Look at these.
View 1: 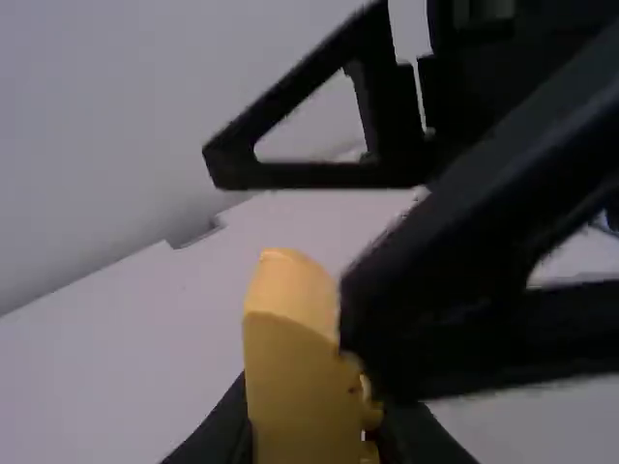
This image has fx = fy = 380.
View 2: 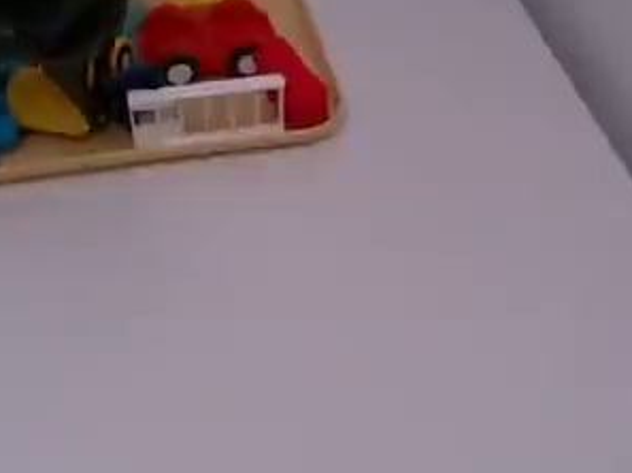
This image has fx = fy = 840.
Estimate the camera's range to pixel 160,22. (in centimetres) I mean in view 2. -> 58.3 centimetres from the camera.
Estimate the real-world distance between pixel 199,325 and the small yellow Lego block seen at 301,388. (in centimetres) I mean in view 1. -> Roughly 32.3 centimetres.
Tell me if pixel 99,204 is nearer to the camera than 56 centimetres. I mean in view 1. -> Yes.
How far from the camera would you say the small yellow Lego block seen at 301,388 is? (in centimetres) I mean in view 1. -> The depth is 6.0 centimetres.
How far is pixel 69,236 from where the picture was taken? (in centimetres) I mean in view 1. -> About 40.2 centimetres.
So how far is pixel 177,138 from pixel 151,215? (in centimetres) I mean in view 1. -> It comes to 9.8 centimetres.
